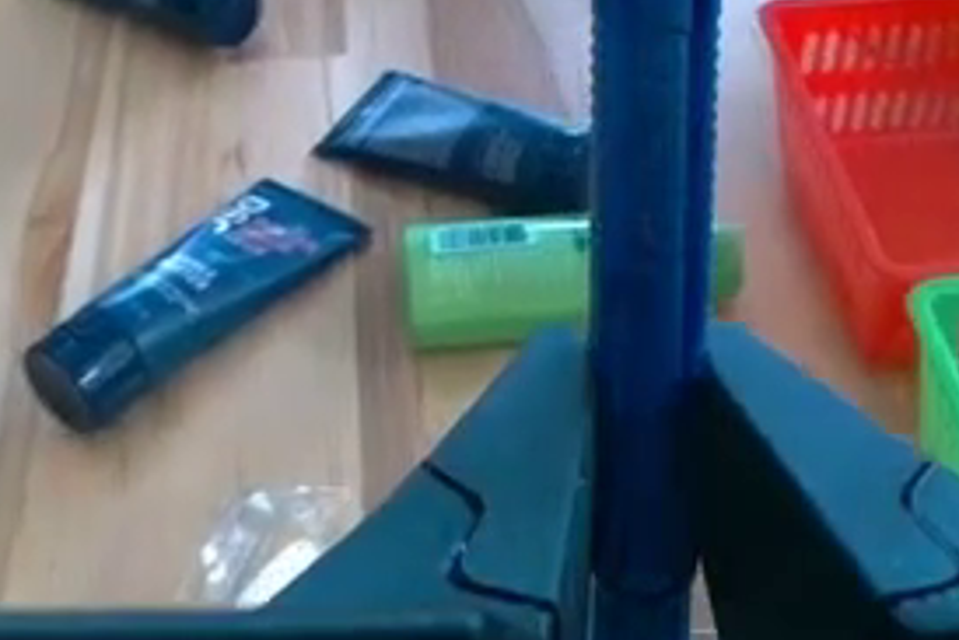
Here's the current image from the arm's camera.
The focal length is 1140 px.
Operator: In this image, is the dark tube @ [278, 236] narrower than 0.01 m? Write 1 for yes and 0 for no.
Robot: 0
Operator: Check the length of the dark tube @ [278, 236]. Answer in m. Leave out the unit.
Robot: 0.099
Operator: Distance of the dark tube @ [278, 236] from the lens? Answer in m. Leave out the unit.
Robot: 0.341
